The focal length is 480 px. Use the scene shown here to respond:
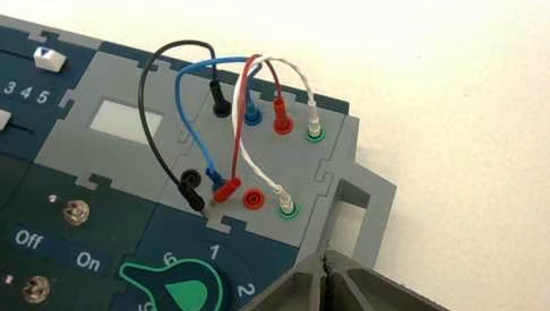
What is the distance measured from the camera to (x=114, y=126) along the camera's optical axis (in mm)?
353

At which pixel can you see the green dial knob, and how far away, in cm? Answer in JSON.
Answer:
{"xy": [185, 295], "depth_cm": 27.4}

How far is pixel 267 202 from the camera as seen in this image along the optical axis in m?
0.314

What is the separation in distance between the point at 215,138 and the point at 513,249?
0.752 feet

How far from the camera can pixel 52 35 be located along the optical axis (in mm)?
395

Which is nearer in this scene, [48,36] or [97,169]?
[97,169]

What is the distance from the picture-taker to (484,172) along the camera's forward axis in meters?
0.365

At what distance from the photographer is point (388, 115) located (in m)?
0.394

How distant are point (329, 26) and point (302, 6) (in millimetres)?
34

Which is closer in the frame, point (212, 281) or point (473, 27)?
point (212, 281)

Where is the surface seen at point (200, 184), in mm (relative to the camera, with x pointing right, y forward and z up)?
(-49, 325, -20)

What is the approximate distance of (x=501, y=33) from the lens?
41.6 cm

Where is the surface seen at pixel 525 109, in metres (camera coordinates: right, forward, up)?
(0.204, 0.384, 0.038)

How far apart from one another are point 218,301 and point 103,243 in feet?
0.311

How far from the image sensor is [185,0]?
0.467m

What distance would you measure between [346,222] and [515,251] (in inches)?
4.93

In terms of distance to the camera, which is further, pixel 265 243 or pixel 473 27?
pixel 473 27

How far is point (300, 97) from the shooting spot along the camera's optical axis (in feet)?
1.151
